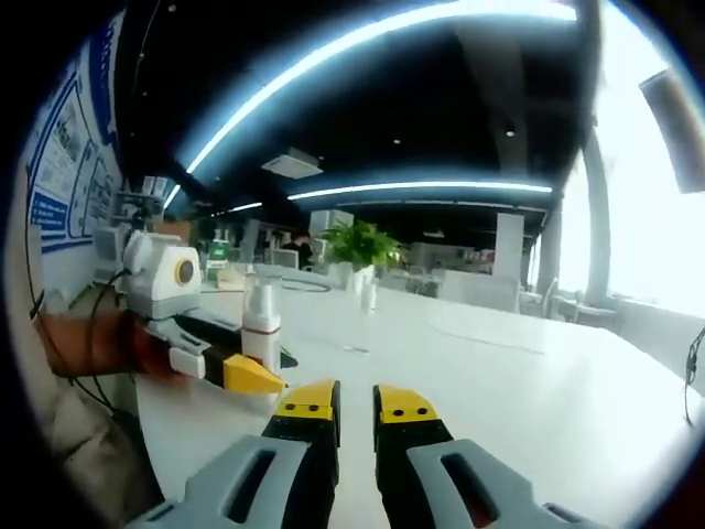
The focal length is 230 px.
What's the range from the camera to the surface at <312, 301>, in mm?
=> 725 mm
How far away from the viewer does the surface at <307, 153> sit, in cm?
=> 335.7 cm
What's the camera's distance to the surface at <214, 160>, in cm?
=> 348.6 cm
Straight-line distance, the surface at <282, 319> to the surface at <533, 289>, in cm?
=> 530.3 cm
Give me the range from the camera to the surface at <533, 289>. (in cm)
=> 406.6 cm
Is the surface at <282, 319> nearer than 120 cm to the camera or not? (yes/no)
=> yes
